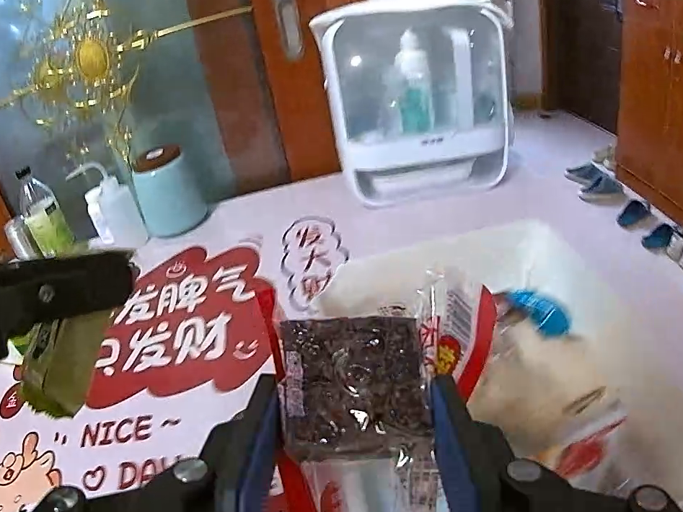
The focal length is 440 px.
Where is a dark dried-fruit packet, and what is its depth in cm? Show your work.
Location: (352, 391)
Edge pixels: (282, 390), (423, 383)
Apparent size = sqrt((423 - 282)^2 + (390 - 383)^2) = 141 px
Actual size: about 4.1 cm
Depth = focal length * actual size / apparent size = 440 * 4.1 / 141 = 12.8 cm
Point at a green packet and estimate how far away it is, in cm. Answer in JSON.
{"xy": [63, 348], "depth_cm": 11.9}
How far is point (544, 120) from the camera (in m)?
2.854
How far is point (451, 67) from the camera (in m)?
0.556
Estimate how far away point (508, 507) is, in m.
0.074
